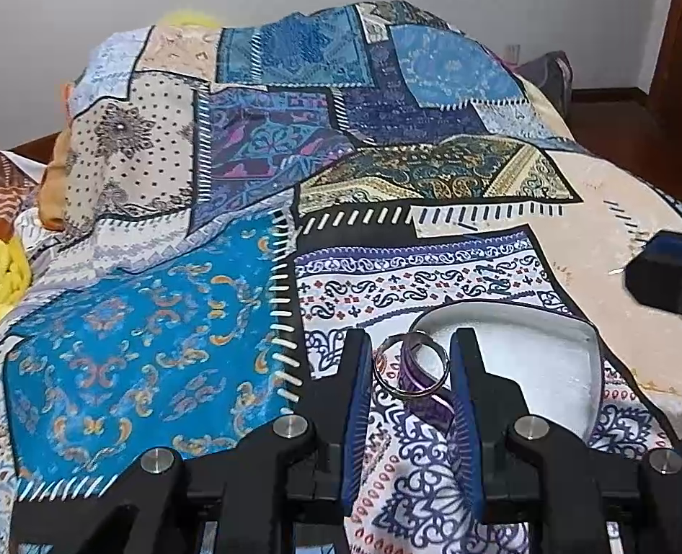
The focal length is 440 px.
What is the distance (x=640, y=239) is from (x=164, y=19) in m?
1.449

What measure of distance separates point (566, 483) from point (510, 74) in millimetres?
769

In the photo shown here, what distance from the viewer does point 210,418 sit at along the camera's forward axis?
0.218m

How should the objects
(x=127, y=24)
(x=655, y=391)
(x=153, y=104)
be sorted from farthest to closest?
(x=127, y=24) > (x=153, y=104) > (x=655, y=391)

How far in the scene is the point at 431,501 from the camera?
0.180 meters

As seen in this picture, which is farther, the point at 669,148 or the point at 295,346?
the point at 669,148

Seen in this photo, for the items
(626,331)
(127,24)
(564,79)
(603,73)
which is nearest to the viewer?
(626,331)

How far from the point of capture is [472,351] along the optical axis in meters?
0.107

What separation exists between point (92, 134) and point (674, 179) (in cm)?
190.4

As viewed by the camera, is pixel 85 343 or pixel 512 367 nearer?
pixel 512 367

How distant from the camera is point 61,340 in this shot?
0.809ft

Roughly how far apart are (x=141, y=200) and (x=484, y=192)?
1.279 ft

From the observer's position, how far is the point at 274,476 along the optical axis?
0.237 feet

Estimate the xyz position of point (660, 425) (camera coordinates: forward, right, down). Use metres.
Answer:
(0.175, 0.158, 0.082)

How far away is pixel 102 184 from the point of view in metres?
0.485

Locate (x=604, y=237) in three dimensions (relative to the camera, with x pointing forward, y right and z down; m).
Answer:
(0.303, 0.205, -0.028)

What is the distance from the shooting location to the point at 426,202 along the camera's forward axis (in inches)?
12.36

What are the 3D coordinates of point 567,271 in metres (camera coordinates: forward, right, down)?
(0.278, 0.155, -0.001)

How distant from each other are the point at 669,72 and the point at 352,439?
227.4 cm

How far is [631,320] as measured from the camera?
0.241 meters

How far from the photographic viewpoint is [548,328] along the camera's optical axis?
0.698 feet

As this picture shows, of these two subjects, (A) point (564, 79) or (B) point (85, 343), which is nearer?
(B) point (85, 343)

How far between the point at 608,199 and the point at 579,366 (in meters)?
0.218
